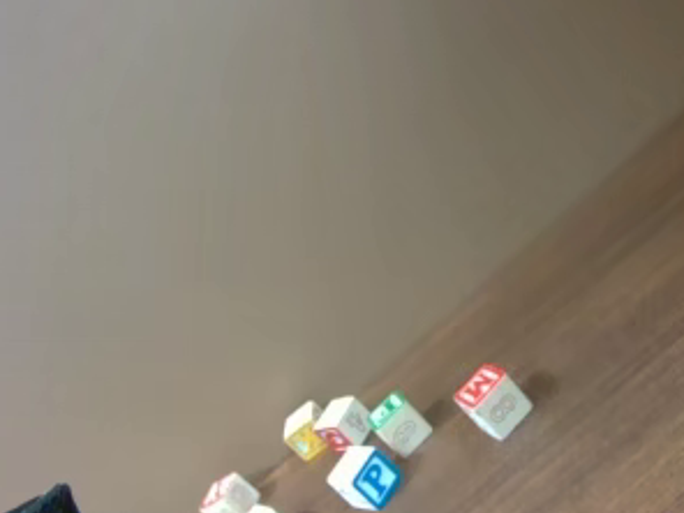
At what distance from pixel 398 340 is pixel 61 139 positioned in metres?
0.31

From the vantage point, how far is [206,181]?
1.955ft

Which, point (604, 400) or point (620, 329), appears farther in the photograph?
point (620, 329)

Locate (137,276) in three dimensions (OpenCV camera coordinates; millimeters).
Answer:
(-155, 15, 605)

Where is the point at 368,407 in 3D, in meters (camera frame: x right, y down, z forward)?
(0.024, 0.124, 0.618)

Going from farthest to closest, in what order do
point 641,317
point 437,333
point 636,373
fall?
point 437,333
point 641,317
point 636,373

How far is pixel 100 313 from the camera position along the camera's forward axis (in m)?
0.61

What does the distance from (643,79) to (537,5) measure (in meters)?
0.12

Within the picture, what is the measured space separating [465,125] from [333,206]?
12.7 cm

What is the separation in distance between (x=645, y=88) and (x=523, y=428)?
13.69 inches

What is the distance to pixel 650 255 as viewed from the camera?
48.9cm

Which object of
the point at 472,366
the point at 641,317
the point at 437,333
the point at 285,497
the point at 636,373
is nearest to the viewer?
the point at 636,373

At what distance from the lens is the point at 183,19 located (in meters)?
0.57

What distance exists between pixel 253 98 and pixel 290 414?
10.44 inches

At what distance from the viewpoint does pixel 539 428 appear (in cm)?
43.0

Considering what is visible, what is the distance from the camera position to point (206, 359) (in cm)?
63.0

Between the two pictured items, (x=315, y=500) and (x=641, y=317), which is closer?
(x=641, y=317)

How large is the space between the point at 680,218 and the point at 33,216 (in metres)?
0.47

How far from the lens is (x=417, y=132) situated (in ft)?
2.00

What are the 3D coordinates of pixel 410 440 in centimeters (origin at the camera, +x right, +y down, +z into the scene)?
(4.8, 12.6, 51.2)

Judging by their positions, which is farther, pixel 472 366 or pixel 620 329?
pixel 472 366

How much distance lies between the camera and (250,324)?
628 mm

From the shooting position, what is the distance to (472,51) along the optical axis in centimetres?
60.0
